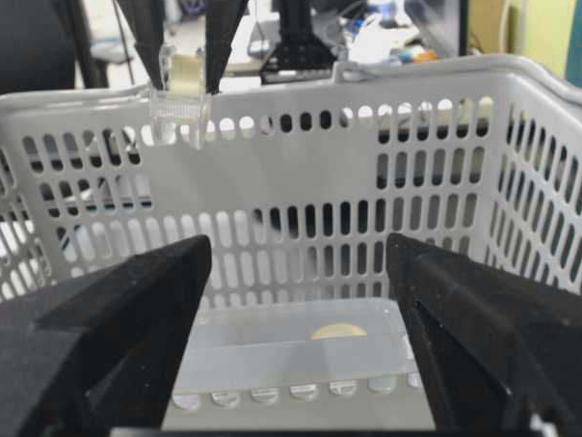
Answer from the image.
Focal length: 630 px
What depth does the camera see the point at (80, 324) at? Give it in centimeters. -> 8.7
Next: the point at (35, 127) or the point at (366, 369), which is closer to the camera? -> point at (366, 369)
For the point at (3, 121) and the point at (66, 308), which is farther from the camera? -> point at (3, 121)
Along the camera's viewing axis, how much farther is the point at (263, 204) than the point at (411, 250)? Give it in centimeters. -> 35.5
